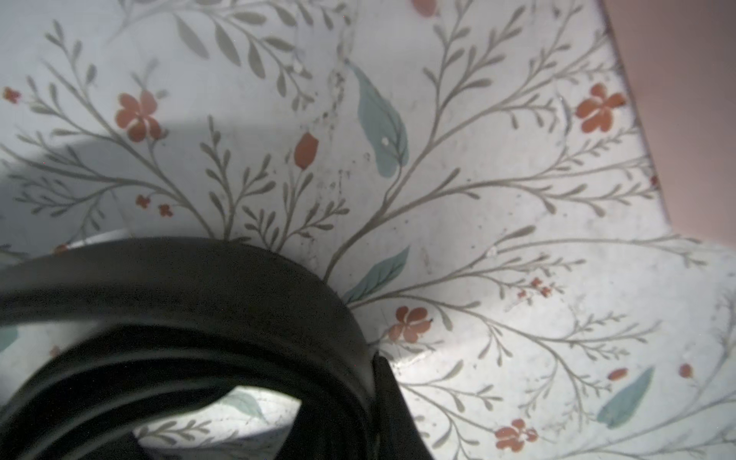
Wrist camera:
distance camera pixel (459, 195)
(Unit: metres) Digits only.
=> 0.086
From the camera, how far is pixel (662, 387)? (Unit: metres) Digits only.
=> 0.113
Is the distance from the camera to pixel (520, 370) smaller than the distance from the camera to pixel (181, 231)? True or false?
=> False.
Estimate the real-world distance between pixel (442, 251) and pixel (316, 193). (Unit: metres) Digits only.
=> 0.047
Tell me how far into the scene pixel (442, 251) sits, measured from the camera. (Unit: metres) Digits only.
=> 0.091
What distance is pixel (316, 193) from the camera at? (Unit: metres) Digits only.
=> 0.083
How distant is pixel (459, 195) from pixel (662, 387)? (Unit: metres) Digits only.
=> 0.128
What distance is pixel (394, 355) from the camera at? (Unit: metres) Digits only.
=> 0.100
